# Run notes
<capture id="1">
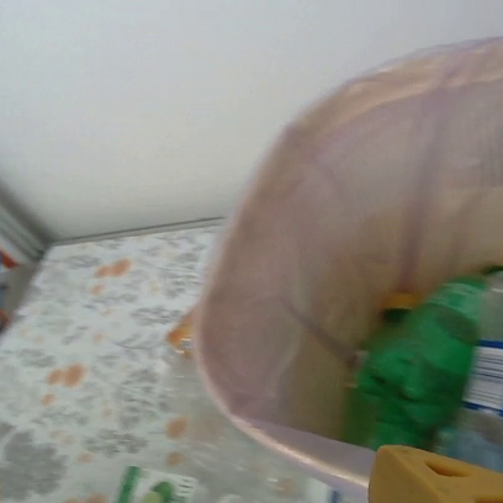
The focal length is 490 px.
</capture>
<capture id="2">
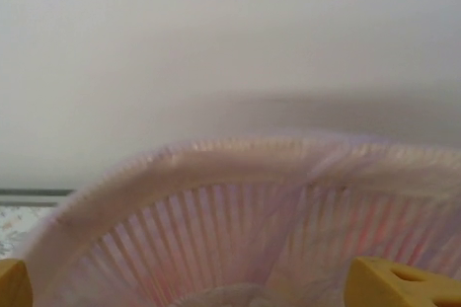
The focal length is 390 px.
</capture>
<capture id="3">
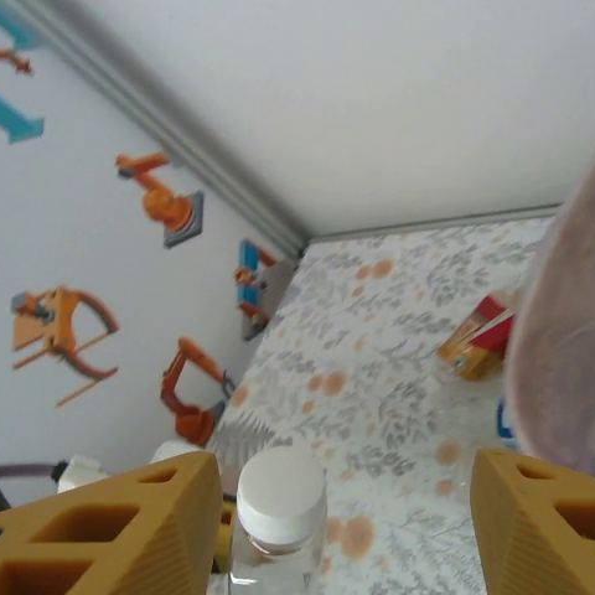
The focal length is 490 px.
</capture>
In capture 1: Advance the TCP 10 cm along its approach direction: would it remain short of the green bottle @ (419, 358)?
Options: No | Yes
Yes
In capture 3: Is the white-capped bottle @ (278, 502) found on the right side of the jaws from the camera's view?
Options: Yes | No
No
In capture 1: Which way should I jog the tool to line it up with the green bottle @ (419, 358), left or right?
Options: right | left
right
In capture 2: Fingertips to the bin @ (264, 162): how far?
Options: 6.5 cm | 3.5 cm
6.5 cm
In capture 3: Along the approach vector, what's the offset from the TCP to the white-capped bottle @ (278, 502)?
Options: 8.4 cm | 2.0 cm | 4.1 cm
8.4 cm
